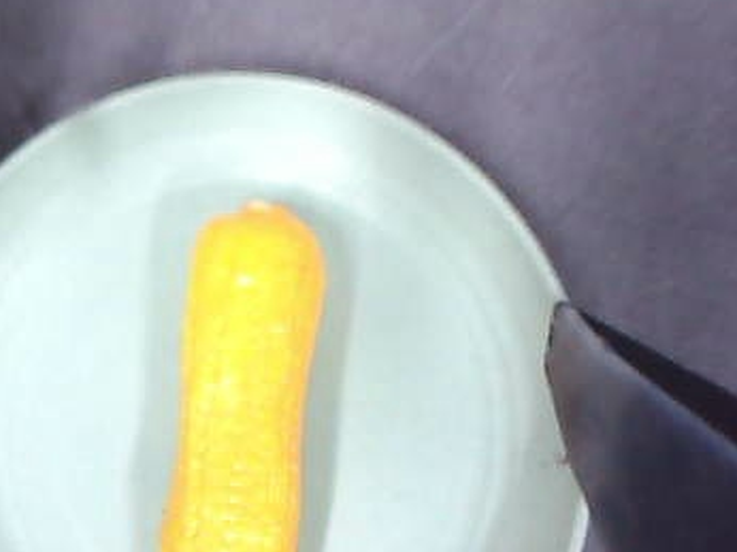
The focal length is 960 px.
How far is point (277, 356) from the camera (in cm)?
25.7
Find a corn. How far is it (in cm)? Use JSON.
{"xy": [256, 293], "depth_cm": 26.1}
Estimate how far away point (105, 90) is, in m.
0.332
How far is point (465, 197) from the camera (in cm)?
28.9
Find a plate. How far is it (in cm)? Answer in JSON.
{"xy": [446, 512], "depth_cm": 27.5}
